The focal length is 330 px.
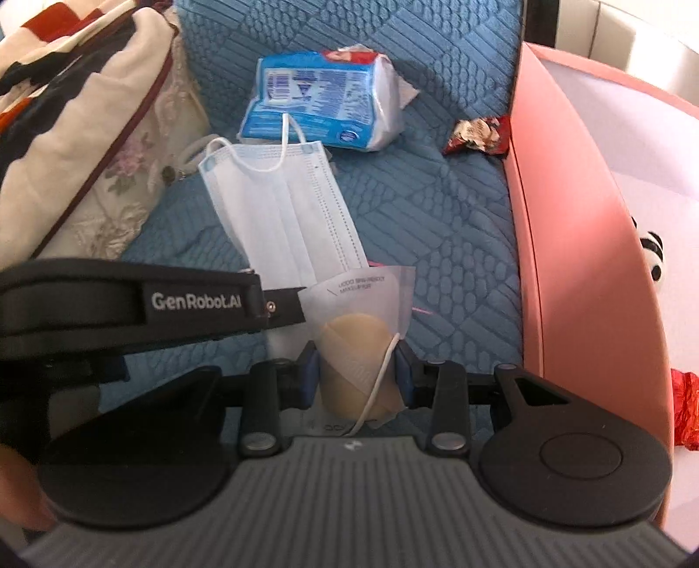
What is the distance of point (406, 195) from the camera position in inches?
11.31

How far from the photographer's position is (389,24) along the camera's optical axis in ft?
0.695

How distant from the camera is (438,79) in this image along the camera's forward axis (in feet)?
0.787

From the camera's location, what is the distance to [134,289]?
6.2 cm

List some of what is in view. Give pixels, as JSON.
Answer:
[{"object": "clear sachet", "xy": [362, 332]}, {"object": "small panda toy", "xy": [653, 257]}]

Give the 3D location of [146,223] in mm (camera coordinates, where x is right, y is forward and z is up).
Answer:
(-236, 309, 56)

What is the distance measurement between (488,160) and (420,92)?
0.089 m

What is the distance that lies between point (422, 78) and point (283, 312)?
0.779 ft

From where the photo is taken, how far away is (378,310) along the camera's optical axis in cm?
13.1

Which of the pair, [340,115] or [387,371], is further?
[340,115]

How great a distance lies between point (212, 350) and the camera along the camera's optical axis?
0.753 ft

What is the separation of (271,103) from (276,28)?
0.259 feet

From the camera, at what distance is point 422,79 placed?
0.246 meters

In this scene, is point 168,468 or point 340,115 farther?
point 340,115

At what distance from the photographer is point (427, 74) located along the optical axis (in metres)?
0.240

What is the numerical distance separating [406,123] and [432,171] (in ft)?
0.178

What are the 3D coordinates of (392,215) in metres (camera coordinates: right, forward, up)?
(0.032, 0.281, 0.051)

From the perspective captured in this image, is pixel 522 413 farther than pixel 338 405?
No
